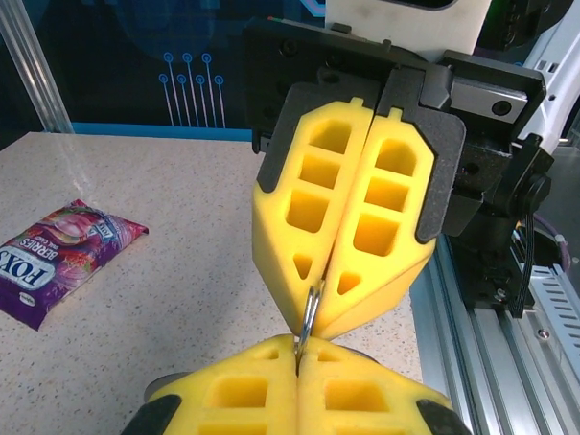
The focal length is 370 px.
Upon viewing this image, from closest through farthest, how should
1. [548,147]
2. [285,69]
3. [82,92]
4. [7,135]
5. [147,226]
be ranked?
[285,69] → [548,147] → [147,226] → [7,135] → [82,92]

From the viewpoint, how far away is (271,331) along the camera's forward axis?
0.368 metres

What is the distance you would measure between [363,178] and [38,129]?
86.9 centimetres

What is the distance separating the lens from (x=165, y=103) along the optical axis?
0.748 metres

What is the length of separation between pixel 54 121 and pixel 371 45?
84.5 centimetres

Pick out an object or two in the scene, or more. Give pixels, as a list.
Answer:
- silver ring [310, 317]

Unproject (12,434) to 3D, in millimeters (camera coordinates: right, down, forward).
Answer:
(-222, 174, 297)

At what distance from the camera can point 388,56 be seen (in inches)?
4.53

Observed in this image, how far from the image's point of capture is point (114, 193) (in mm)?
569

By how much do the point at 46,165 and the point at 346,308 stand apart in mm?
705

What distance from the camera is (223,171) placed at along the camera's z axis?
2.000 ft

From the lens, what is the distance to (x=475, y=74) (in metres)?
0.122

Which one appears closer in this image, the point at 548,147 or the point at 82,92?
the point at 548,147

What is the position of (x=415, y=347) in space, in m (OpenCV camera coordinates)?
(0.119, 0.123, 0.350)

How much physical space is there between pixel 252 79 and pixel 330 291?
8.4 centimetres

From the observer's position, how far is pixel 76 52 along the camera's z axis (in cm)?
70.9

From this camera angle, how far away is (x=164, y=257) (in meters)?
0.454
